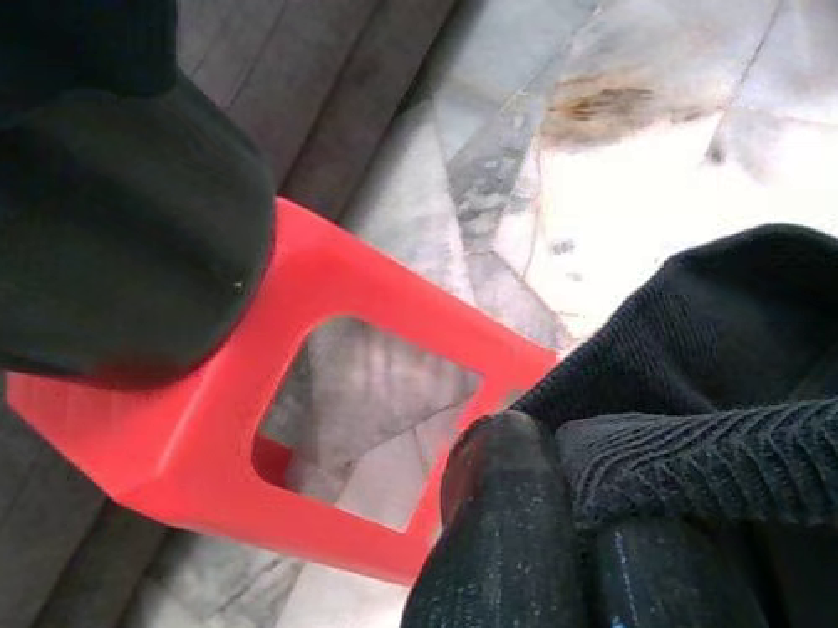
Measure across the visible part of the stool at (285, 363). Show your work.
Actual span ≈ 26.7 cm
Endpoints: (189, 528), (357, 240)
Span in the image = sqrt((357 - 189)^2 + (528 - 240)^2) = 333 px
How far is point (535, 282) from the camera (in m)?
0.879
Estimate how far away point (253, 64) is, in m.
0.725
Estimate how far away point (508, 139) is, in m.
0.958
